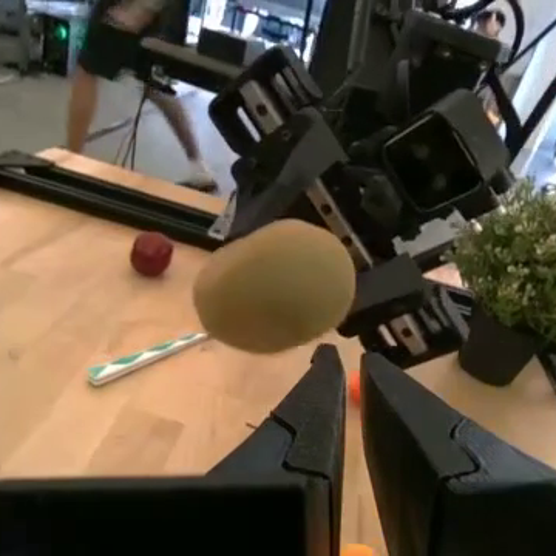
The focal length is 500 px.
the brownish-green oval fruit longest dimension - 6.1 centimeters
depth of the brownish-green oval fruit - 17.1 centimeters
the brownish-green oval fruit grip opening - 4.3 centimeters
